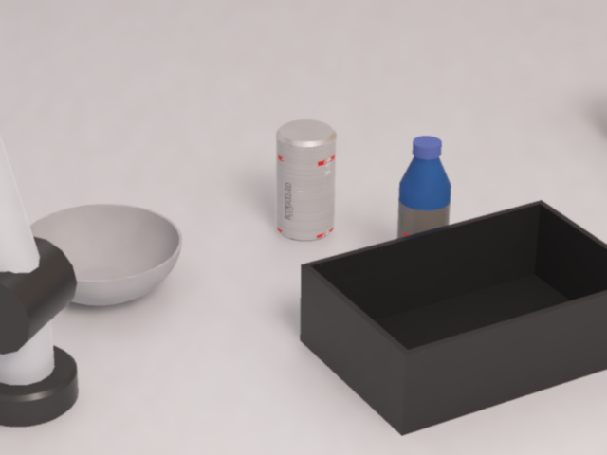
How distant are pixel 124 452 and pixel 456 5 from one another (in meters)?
1.196

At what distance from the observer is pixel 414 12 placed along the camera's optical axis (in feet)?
8.663

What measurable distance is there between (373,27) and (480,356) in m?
0.972

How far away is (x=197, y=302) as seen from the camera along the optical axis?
1907 mm

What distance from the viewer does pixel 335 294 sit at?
1.751 metres

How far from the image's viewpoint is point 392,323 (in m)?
1.869

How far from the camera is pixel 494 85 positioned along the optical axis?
241.3 centimetres

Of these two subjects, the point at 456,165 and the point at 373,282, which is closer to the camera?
the point at 373,282

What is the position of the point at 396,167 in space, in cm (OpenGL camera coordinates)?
(11.2, 7.2, -219.5)

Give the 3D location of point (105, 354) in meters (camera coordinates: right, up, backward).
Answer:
(-0.196, -0.126, -1.816)

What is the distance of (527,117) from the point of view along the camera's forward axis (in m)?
2.327

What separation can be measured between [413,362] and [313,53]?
0.916m

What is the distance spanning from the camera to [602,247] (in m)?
1.842

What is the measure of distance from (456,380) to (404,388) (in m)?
0.059

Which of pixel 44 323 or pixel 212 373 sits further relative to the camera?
pixel 212 373

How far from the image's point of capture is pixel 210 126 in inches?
90.17

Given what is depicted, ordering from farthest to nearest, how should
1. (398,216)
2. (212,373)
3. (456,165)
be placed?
(456,165) → (398,216) → (212,373)
